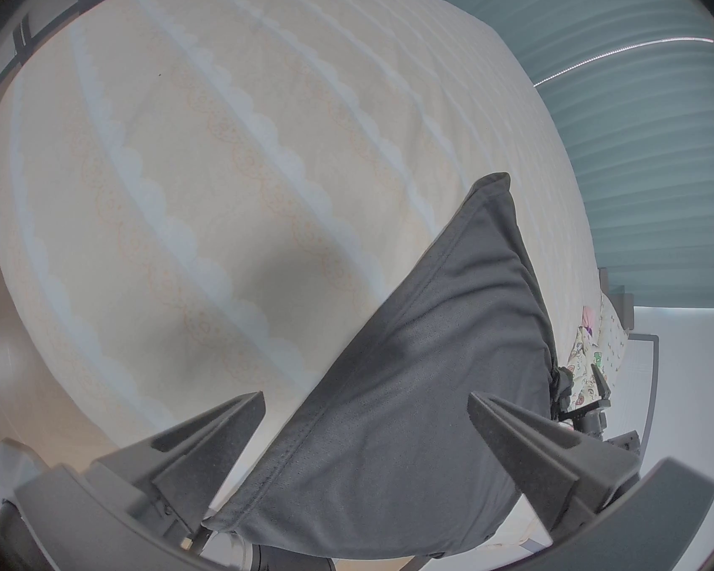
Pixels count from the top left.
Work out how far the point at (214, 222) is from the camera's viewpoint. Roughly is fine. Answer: It's roughly 10 cm from the lens.
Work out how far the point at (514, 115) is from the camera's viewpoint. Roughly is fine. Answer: It's roughly 32 cm from the lens.
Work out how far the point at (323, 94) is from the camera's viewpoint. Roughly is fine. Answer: It's roughly 13 cm from the lens.
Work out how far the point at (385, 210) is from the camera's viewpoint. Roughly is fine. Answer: It's roughly 15 cm from the lens.
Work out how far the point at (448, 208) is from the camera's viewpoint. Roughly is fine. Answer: It's roughly 19 cm from the lens.
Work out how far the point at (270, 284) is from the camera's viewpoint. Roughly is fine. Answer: It's roughly 12 cm from the lens.
